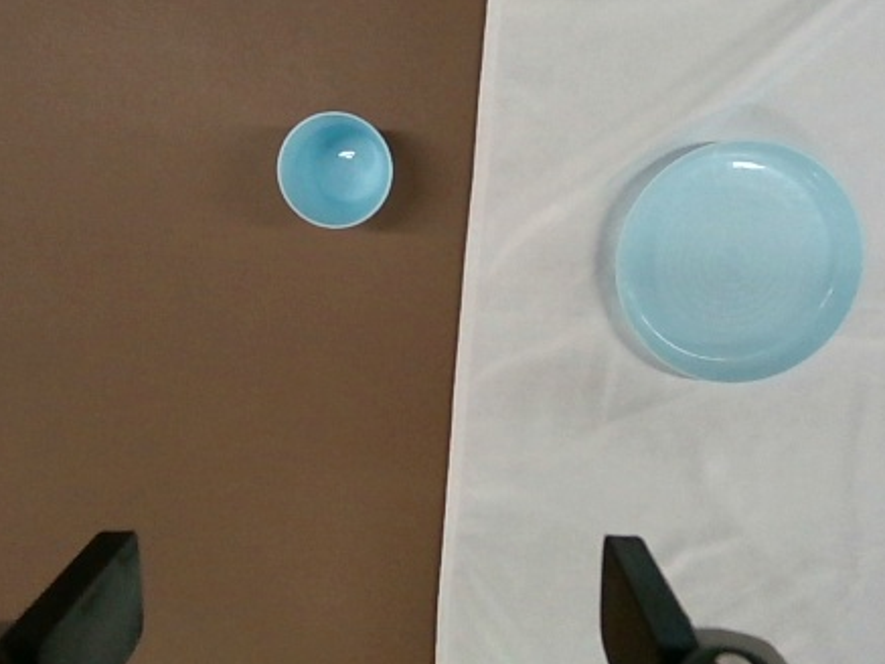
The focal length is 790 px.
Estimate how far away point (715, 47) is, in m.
0.576
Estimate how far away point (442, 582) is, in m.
0.652
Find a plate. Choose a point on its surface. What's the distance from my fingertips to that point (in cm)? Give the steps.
Where the fingertips would meet: at (370, 580), depth ~ 16.4 cm
Plate: at (740, 250), depth ~ 59.6 cm
Ahead = object depth - fingertip depth = 59.6 - 16.4 = 43.2 cm
Right of the fingertips ~ 25.5 cm
Down from the fingertips ~ -8.8 cm
Straight-line distance = sqrt(ahead**2 + right**2 + down**2) = sqrt(43.2**2 + 25.5**2 + (-8.8)**2) = 50.9 cm
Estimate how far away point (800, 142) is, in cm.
58.6
